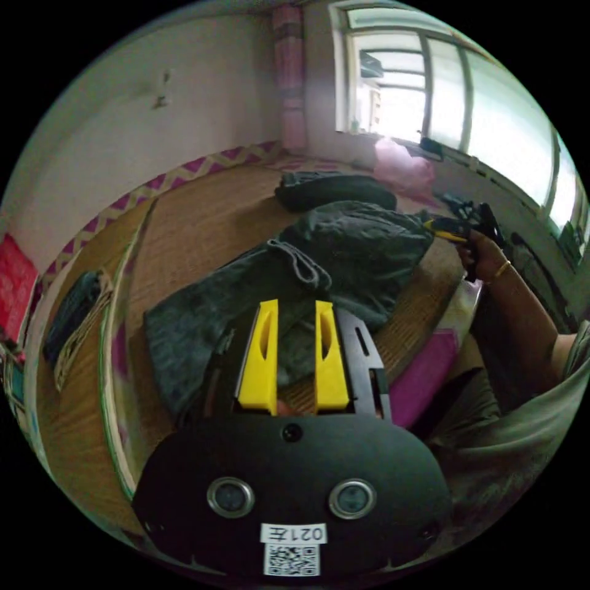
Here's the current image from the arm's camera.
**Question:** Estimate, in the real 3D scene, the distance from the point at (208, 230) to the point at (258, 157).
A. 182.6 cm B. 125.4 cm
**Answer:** A

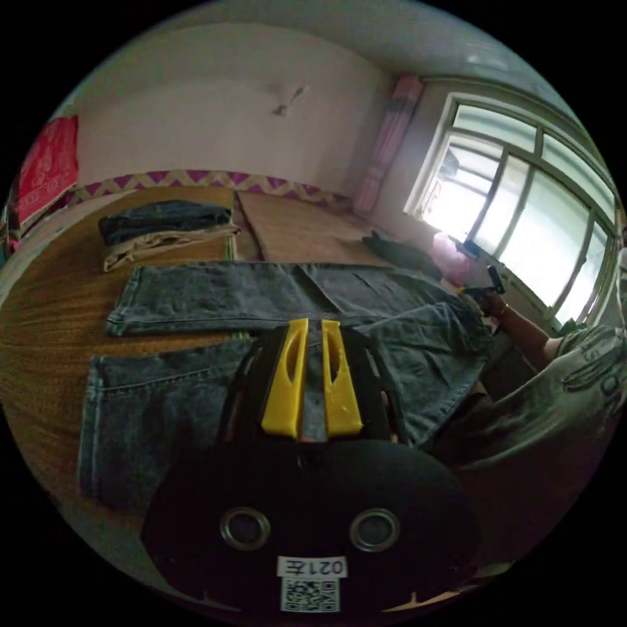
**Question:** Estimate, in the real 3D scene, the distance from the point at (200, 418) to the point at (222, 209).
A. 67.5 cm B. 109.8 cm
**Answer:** A

